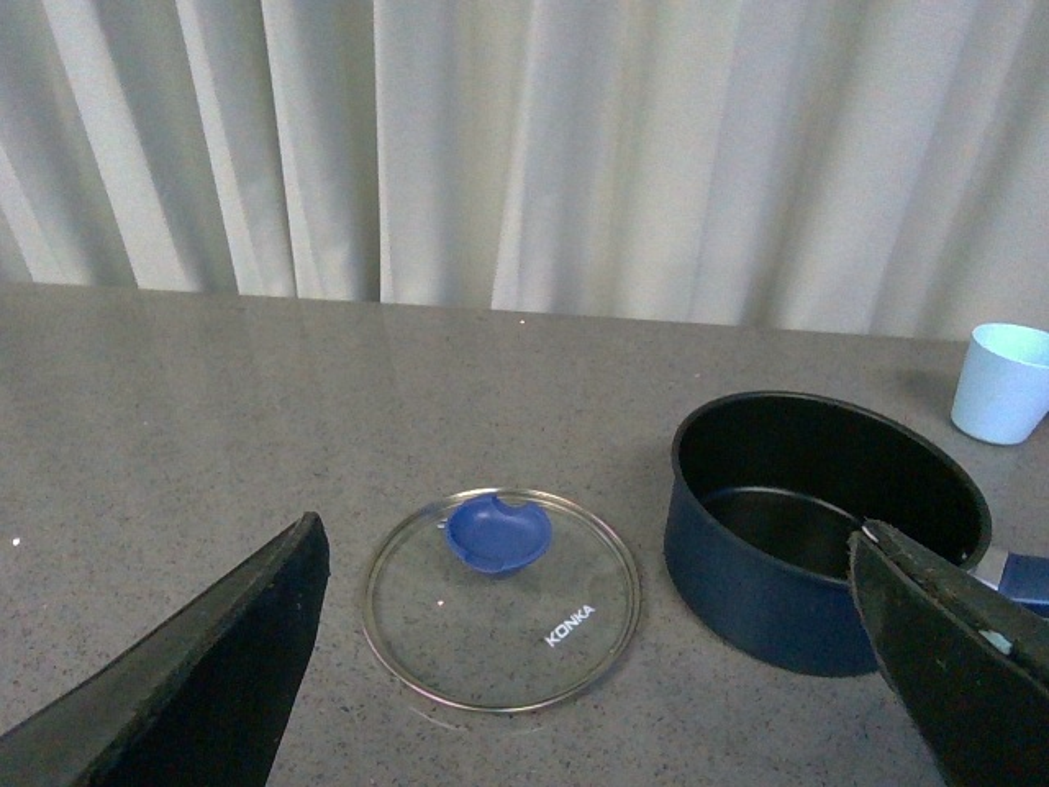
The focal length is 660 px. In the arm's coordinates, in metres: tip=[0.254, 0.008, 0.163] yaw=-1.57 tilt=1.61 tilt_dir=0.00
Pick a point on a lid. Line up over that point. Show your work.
Lid: at (500, 599)
Spot straight below the gripper: below the picture
Error right in the picture ≈ -0.014 m
Error up in the picture ≈ 0.216 m
Picture right, in the arm's axes = (cos(yaw), sin(yaw)) = (cos(-1.57), sin(-1.57)) = (0.001, -1.000)
Picture up, in the arm's axes = (-sin(yaw), cos(yaw)) = (1.000, 0.001)
Move = error right × picture right + error up × picture up = -0.014 × (0.001, -1.000) + 0.216 × (1.000, 0.001) = (0.216, 0.014) m
New position = tip + move = (0.254, 0.008) + (0.216, 0.014) = (0.470, 0.022) m
Length of the move = √(0.216² + 0.014²) = 0.216 m
Already lined up (within 0.02 m)? 0.216 ≥ 0.02, so no
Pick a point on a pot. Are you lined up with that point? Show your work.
Pot: at (820, 525)
Spot straight below the gripper: below the picture
Error right in the picture ≈ 0.206 m
Error up in the picture ≈ 0.279 m
Picture right, in the arm's axes = (cos(yaw), sin(yaw)) = (cos(-1.57), sin(-1.57)) = (0.001, -1.000)
Picture up, in the arm's axes = (-sin(yaw), cos(yaw)) = (1.000, 0.001)
Move = error right × picture right + error up × picture up = 0.206 × (0.001, -1.000) + 0.279 × (1.000, 0.001) = (0.279, -0.206) m
New position = tip + move = (0.254, 0.008) + (0.279, -0.206) = (0.533, -0.198) m
Length of the move = √(0.279² + (-0.206)²) = 0.347 m
Lined up (within 0.02 m)? 0.347 ≥ 0.02, so no
